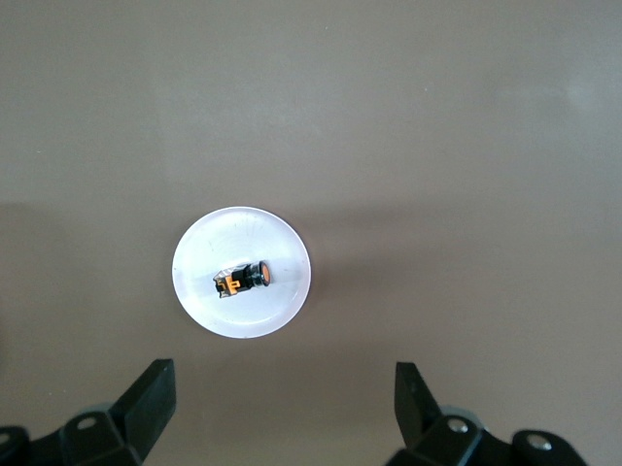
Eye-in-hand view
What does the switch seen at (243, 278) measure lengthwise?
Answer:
0.072 m.
